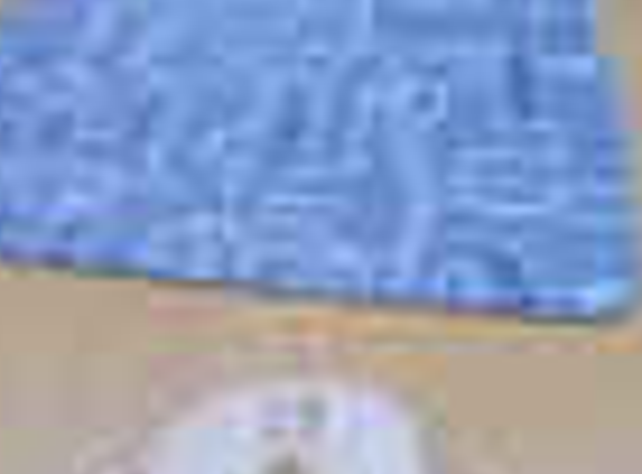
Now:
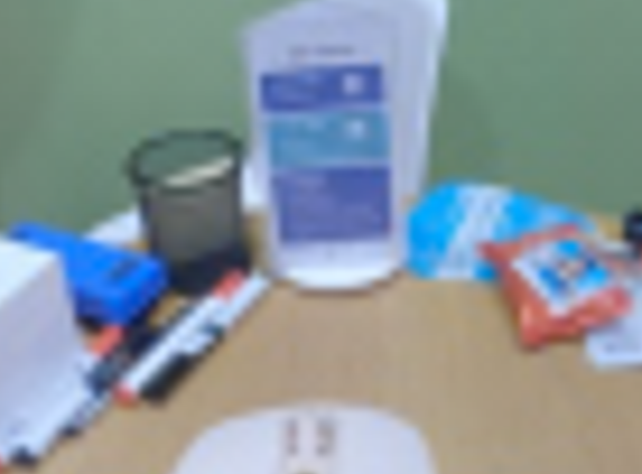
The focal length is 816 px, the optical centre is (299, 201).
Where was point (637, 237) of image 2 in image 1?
out of view
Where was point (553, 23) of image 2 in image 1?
out of view
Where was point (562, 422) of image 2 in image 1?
out of view
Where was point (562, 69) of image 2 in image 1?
out of view
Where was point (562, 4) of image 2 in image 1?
out of view
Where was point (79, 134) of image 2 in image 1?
out of view
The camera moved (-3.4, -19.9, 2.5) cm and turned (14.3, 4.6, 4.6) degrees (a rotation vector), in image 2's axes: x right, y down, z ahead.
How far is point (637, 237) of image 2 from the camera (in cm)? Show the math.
Same point in image 1: out of view, so can't triangulate
Depth by eye ≈ 63.6 cm
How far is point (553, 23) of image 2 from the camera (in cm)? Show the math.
Same point in image 1: out of view, so can't triangulate
Depth by eye ≈ 131.9 cm
